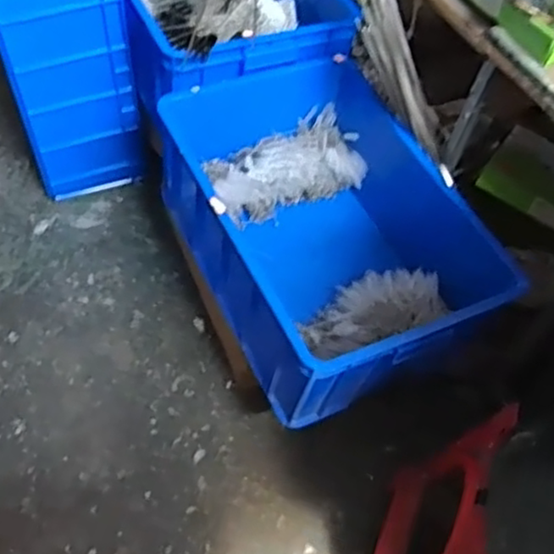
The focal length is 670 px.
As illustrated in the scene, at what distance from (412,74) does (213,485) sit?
2.677 ft

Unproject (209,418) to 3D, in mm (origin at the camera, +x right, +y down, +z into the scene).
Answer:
(-136, 278, 1309)

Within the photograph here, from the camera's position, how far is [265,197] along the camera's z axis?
1.290m

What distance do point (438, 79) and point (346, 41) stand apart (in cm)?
28.8

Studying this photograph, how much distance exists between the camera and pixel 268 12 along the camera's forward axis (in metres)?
1.253

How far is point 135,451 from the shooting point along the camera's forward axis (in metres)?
1.256

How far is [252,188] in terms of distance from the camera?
124.6 centimetres

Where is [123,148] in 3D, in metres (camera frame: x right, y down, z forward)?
(-0.351, -0.289, 1.500)

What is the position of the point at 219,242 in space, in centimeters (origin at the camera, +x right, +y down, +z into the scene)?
(-9.9, -5.7, 112.2)

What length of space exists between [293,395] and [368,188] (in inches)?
20.34

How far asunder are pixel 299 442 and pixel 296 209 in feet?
1.525

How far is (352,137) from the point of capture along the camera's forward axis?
1327mm

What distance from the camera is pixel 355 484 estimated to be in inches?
51.01

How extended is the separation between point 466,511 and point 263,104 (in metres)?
0.790

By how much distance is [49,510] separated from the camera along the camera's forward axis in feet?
3.826

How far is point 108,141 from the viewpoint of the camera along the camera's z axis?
4.807 feet

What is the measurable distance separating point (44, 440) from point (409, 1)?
1.028 m

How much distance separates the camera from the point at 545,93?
97.4cm
